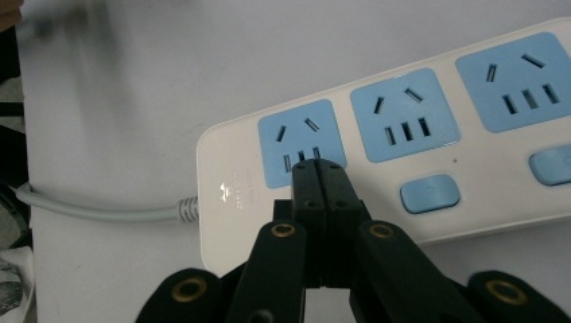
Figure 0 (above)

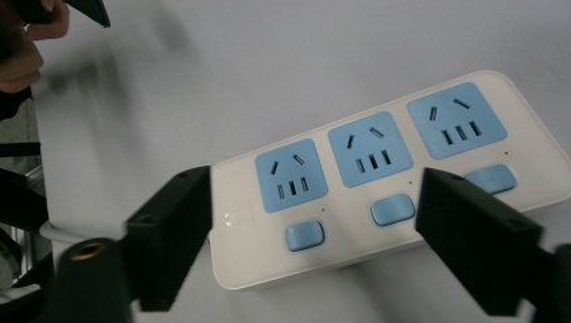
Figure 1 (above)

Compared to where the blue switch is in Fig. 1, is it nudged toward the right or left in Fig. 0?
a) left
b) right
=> b)
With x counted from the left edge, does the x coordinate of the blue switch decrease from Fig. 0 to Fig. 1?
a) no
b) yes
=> b)
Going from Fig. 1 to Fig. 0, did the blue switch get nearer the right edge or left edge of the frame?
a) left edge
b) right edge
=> b)
